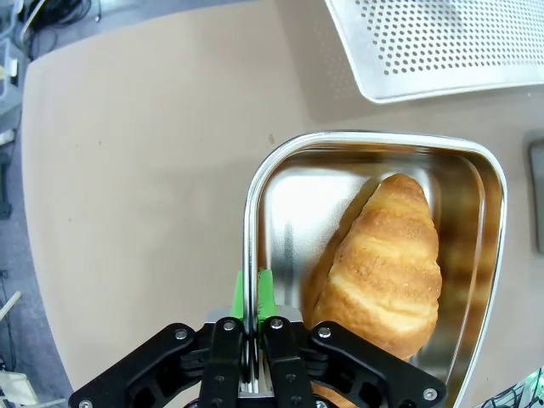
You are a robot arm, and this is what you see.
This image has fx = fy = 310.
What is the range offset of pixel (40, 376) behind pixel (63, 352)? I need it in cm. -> Pixel (40, 376) is 87.6 centimetres farther back.
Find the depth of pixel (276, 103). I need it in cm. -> The depth is 30.4 centimetres.
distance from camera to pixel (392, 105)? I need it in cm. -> About 30.7 centimetres.
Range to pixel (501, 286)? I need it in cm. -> It's about 32.4 centimetres away.
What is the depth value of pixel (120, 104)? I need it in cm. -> Roughly 30.0 centimetres.
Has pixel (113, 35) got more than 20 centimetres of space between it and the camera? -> Yes
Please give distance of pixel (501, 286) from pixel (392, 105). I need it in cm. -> They're about 28.0 centimetres apart.
